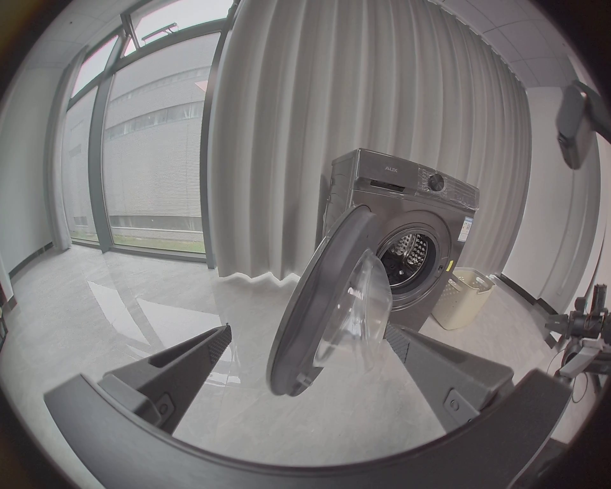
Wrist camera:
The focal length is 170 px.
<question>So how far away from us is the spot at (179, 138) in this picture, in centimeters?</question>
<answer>90.3 centimeters</answer>
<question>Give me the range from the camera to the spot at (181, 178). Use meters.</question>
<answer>1.033 meters</answer>
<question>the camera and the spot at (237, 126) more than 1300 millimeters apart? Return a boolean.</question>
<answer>false</answer>
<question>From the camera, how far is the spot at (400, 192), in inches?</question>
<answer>18.5 inches</answer>
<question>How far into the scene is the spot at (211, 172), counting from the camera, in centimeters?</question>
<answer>83.3 centimeters</answer>
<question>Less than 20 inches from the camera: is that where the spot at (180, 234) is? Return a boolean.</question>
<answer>false</answer>
